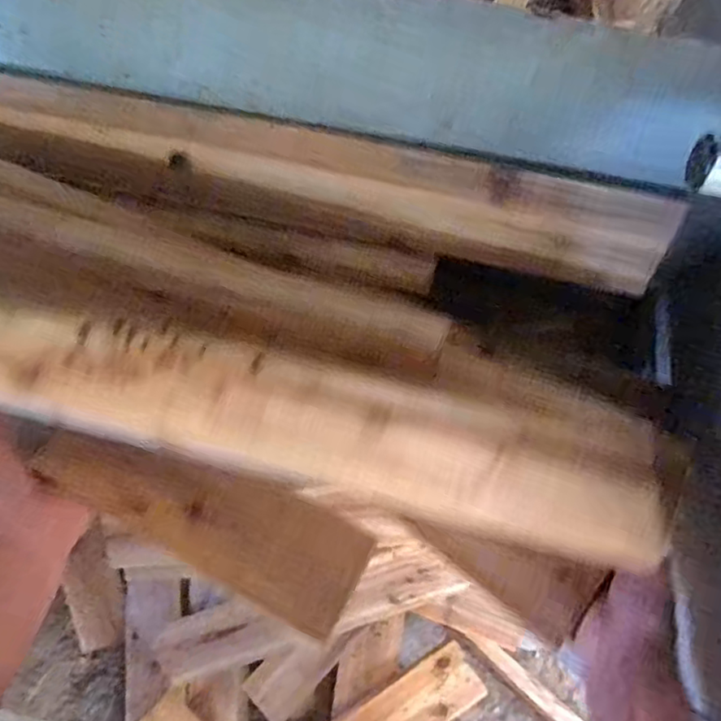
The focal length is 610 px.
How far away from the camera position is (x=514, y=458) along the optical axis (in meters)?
0.337

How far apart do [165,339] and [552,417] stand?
0.236 metres

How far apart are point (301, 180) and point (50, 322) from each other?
19.2cm

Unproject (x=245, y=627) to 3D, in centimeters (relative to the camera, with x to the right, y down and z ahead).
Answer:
(-13.4, 30.7, 73.4)

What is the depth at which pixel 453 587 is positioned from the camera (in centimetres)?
70.0

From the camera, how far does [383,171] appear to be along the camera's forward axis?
420mm

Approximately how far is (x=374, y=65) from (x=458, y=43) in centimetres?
5.2

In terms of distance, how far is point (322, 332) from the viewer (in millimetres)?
383

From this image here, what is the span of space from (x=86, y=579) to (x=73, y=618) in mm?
50

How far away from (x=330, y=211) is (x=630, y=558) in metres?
0.287

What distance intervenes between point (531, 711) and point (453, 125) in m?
0.774

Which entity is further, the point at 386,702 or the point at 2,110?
the point at 386,702

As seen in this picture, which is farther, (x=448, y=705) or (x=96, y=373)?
(x=448, y=705)

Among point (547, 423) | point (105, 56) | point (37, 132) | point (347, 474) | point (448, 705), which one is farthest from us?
point (448, 705)

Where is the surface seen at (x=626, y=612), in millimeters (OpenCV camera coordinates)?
(157, 147, 377)

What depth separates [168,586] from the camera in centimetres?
77.3

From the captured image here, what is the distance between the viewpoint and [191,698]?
769 mm

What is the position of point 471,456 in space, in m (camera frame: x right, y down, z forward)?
(0.060, 0.051, 0.336)

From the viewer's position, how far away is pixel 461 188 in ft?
1.359

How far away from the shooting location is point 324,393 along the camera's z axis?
35.5cm

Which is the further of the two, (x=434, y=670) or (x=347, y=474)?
(x=434, y=670)

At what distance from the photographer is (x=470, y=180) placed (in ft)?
1.349

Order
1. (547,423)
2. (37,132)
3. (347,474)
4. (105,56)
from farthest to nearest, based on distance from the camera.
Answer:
1. (37,132)
2. (105,56)
3. (547,423)
4. (347,474)
